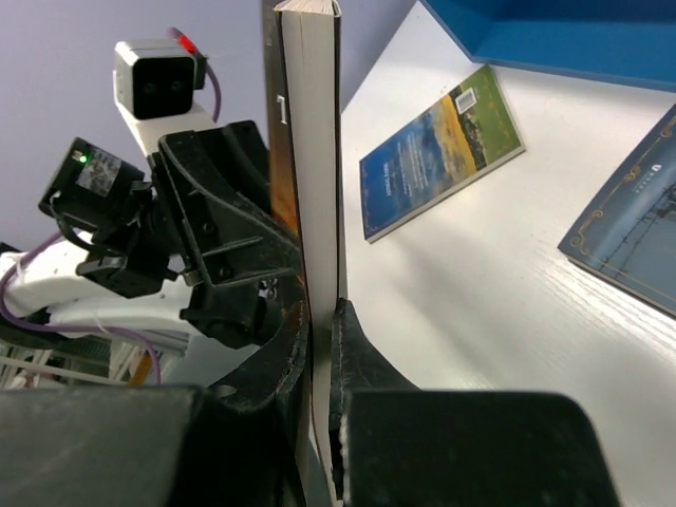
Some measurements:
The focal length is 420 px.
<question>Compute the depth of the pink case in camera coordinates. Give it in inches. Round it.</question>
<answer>No pink case in view, so I can't say.</answer>
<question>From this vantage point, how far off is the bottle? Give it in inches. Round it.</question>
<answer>I can't find the bottle in this picture.</answer>
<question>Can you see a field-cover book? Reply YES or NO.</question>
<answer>YES</answer>
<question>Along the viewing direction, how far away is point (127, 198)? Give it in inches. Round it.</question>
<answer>12 in or so.</answer>
